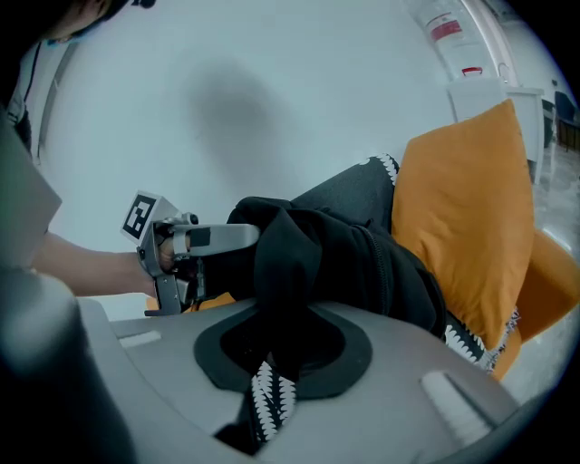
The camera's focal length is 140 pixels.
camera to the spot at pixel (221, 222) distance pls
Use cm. Roughly 49.6 centimeters from the viewpoint.
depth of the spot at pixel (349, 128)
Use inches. 15.1 inches from the camera.
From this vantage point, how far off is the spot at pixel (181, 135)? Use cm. I'd say 34.3 centimeters.
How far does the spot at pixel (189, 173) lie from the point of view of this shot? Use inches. I'd estimate 16.0 inches.
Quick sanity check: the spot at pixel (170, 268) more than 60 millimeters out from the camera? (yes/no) yes
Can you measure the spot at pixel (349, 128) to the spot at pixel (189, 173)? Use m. Straight line: 0.577 meters.
